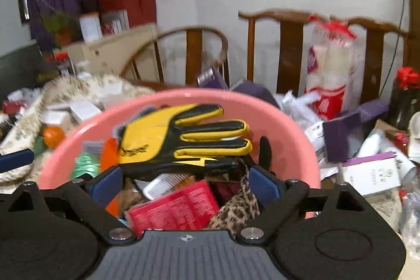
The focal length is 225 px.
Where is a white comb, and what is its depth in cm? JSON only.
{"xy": [162, 184], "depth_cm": 24.5}
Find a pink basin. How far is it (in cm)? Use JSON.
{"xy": [285, 124], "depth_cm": 28.3}
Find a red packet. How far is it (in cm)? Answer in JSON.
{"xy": [177, 208], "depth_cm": 21.4}
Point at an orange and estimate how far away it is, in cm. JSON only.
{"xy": [53, 137], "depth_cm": 46.8}
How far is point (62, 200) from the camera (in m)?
0.07
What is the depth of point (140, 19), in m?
1.44
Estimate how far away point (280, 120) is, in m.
0.29
